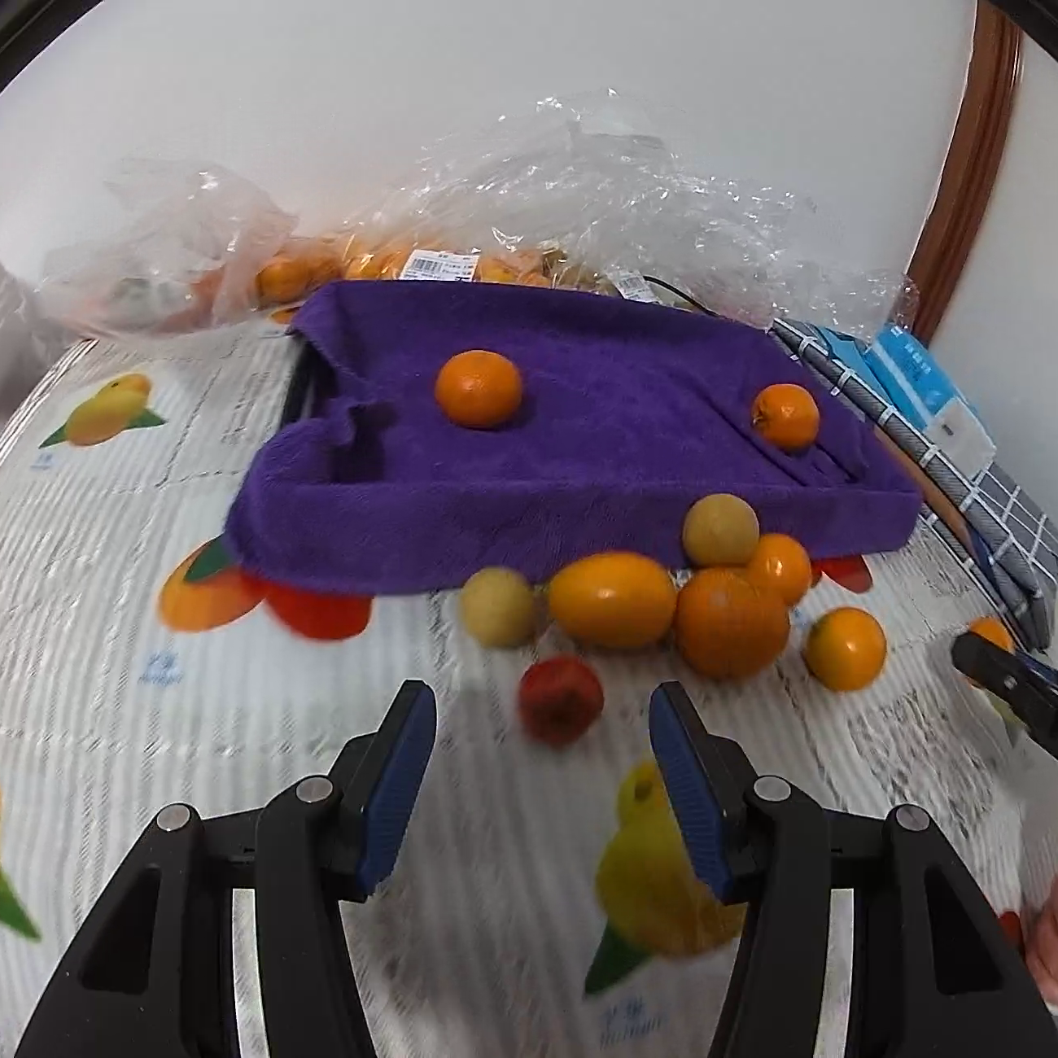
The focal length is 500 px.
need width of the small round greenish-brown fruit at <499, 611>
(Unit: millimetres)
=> 23
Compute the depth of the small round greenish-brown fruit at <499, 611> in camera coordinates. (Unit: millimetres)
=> 149
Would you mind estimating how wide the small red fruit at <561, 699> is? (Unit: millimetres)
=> 25
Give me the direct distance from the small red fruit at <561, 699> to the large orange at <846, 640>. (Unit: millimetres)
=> 113
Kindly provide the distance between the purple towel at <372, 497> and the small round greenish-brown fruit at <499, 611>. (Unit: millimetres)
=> 51
